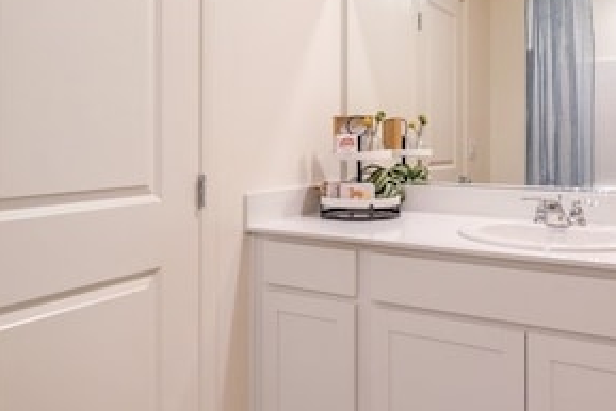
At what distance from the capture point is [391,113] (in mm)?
2260

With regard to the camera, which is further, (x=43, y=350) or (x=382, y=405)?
(x=382, y=405)

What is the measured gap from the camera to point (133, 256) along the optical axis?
5.18ft

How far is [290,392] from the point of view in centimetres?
190

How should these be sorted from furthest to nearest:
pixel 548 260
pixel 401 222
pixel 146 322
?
pixel 401 222 → pixel 146 322 → pixel 548 260

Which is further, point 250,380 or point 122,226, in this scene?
point 250,380

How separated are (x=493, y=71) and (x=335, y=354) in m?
1.14

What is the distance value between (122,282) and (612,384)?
4.05 feet

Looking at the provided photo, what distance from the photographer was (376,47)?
2260mm

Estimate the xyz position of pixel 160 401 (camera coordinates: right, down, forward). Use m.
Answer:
(-0.38, 0.51, 1.69)

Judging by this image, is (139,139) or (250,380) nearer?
(139,139)

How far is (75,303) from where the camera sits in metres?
1.46

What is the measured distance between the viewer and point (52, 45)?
132 cm

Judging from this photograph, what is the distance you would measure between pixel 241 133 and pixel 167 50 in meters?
0.40

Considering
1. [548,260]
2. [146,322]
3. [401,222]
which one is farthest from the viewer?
[401,222]

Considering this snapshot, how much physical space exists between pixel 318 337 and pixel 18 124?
3.36 feet

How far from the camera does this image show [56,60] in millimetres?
1334

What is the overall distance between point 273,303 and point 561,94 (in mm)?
1214

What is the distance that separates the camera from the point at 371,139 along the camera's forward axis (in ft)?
6.94

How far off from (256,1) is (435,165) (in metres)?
0.93

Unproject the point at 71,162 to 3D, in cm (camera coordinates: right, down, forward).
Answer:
(-55, -11, 141)

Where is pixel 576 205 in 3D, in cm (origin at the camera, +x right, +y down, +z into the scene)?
(86, 0, 172)

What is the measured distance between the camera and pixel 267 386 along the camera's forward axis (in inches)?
76.7
